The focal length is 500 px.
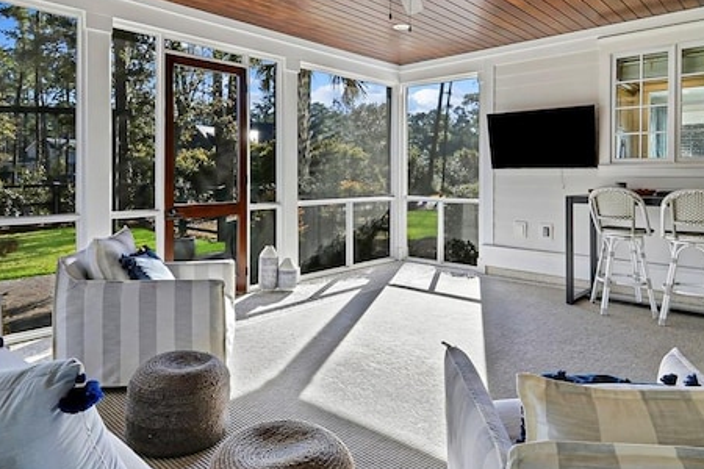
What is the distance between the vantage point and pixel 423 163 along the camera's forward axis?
22.2ft

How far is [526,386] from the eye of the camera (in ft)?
3.13

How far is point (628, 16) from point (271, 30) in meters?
3.57

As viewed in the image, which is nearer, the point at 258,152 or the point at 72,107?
the point at 72,107

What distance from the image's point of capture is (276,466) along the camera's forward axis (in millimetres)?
1522

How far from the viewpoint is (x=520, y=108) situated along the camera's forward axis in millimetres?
5752

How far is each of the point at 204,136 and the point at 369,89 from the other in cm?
270

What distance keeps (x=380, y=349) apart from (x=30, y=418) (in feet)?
9.44

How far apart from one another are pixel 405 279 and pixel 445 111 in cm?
234

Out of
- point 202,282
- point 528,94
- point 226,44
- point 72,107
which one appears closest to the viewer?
point 202,282

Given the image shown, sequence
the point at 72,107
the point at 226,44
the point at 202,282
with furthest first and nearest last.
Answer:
the point at 226,44 → the point at 72,107 → the point at 202,282

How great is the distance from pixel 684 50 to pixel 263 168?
4.34m

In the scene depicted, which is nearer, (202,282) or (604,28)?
(202,282)

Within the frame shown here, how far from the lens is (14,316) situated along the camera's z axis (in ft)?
12.1

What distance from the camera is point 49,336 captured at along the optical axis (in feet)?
12.4

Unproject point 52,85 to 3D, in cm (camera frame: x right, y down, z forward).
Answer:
(-230, -115, 370)

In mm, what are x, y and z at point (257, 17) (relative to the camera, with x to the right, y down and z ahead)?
(-922, -2113, 4667)

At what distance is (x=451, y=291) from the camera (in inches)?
207

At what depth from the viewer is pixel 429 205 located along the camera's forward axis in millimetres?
6761

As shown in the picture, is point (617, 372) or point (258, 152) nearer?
point (617, 372)

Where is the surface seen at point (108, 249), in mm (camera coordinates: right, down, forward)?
(-1465, 83, 2986)

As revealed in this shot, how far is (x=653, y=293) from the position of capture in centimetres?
448

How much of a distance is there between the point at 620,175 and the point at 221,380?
456 centimetres
